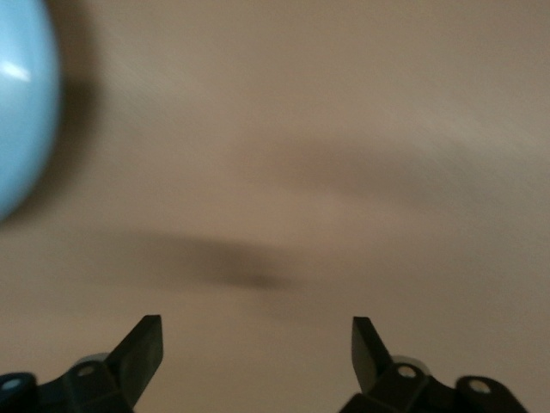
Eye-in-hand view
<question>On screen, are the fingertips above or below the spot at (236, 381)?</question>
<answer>In the image, the fingertips are above the spot at (236, 381).</answer>
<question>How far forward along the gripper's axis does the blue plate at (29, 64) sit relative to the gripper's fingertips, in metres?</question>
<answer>That'd be 0.021 metres.</answer>
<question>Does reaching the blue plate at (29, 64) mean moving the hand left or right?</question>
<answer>I'd say left.</answer>
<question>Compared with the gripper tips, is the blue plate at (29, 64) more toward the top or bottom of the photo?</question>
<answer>The blue plate at (29, 64) is closer to the top edge than the gripper tips.</answer>
